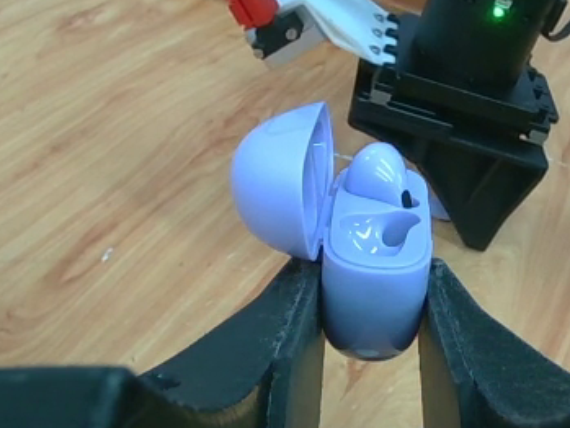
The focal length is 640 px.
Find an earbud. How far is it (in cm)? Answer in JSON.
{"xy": [374, 177], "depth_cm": 13.2}
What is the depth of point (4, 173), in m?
0.38
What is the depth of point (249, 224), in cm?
11.6
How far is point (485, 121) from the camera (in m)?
0.31
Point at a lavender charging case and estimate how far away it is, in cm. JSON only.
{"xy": [371, 237], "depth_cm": 12.0}
